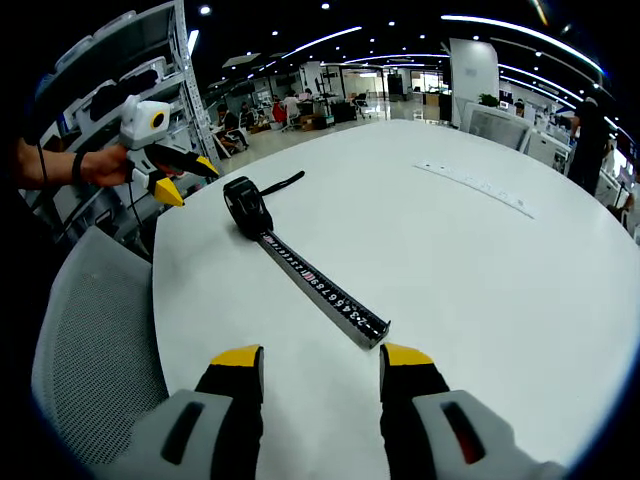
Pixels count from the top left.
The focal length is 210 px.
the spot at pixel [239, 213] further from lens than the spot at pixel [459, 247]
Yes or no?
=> Yes.
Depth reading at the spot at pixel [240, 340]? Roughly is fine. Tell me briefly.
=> Around 19 cm.
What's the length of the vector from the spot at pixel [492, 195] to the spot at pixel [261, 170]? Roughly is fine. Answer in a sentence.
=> That's roughly 59 cm.
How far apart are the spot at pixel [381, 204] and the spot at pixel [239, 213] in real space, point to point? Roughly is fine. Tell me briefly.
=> ~23 cm
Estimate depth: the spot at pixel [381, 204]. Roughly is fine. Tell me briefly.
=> Looks like 34 cm.
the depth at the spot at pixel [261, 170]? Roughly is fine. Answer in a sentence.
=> The camera is 56 cm from the spot at pixel [261, 170].
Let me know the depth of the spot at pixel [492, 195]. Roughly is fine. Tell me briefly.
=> 32 cm, roughly.
